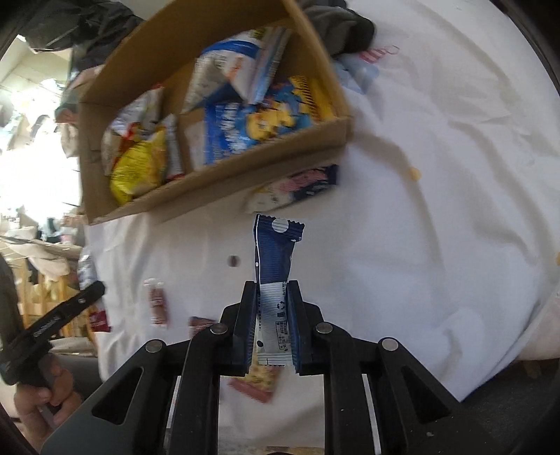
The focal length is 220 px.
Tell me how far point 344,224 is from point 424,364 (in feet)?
0.41

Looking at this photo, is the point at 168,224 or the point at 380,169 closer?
the point at 380,169

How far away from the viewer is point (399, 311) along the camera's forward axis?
0.13m

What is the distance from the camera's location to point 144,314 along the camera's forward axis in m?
0.24

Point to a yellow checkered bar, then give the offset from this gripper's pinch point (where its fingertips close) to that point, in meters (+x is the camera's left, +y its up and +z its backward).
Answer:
(261, 380), offset (0.009, -0.084, -0.018)

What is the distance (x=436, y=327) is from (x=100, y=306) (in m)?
0.31

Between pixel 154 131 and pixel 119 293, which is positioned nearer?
pixel 154 131

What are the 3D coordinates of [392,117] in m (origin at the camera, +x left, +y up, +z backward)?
(-0.106, 0.101, -0.146)

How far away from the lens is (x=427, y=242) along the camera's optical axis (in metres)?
0.12

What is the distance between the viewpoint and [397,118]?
0.473 feet

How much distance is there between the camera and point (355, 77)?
0.17 m

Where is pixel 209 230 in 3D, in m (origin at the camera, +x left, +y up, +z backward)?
(0.062, 0.003, -0.211)

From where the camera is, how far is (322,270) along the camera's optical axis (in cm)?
15.8

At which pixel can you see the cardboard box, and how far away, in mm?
(210, 196), 218 mm

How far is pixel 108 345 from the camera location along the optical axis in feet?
0.89

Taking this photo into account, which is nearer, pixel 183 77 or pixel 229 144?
pixel 229 144

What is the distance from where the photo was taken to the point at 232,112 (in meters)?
0.17

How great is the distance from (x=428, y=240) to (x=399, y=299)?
0.156ft

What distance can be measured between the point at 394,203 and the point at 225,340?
0.469 ft
